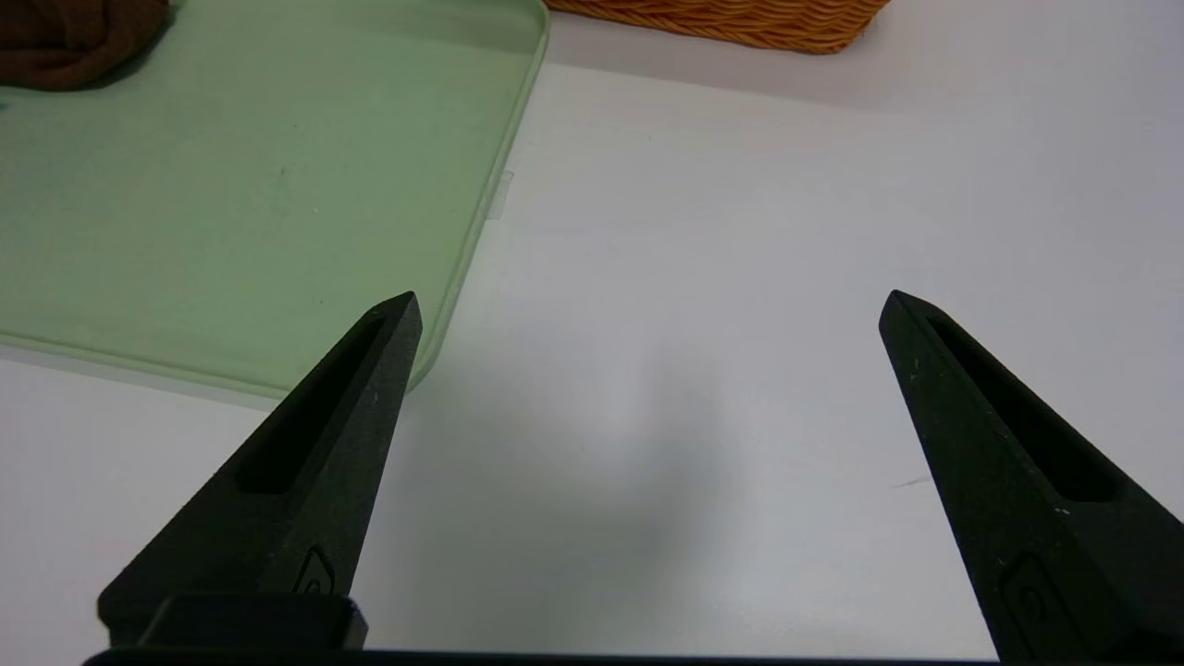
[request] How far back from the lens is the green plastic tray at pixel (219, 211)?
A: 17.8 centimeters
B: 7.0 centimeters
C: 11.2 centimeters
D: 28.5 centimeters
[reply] D
